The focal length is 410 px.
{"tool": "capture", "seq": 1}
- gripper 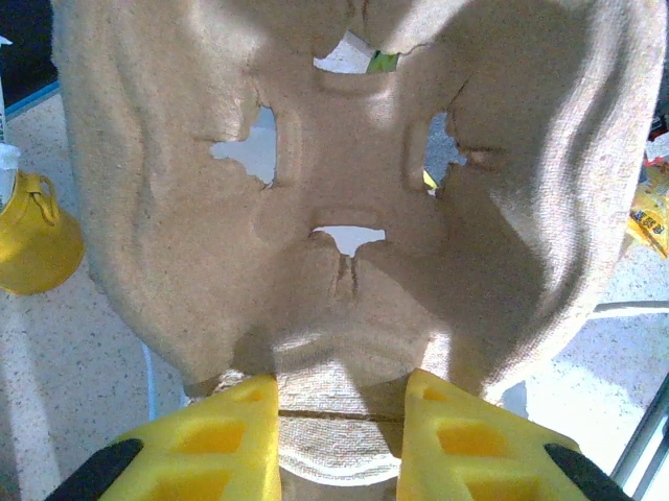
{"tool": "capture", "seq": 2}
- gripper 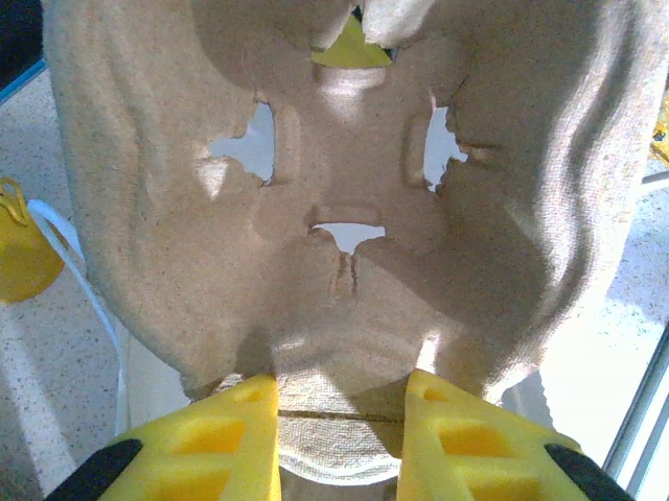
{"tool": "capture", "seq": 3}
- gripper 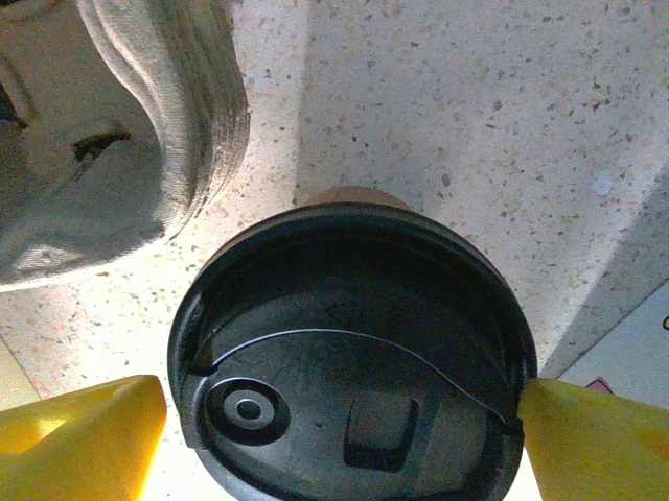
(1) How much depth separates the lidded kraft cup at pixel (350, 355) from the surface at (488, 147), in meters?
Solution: 0.082m
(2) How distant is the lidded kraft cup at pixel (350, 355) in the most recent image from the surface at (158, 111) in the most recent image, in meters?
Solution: 0.066m
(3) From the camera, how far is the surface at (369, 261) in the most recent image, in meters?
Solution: 0.082m
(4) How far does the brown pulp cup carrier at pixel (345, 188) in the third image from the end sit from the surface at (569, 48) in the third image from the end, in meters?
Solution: 0.062m
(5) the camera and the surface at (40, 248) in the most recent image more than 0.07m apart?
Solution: Yep
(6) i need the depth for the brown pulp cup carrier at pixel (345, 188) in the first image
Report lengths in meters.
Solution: 0.117m
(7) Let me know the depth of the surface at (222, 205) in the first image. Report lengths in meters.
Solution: 0.102m
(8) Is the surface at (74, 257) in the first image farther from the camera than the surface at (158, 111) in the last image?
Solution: Yep
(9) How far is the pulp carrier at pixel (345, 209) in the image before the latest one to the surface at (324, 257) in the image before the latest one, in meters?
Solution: 0.017m
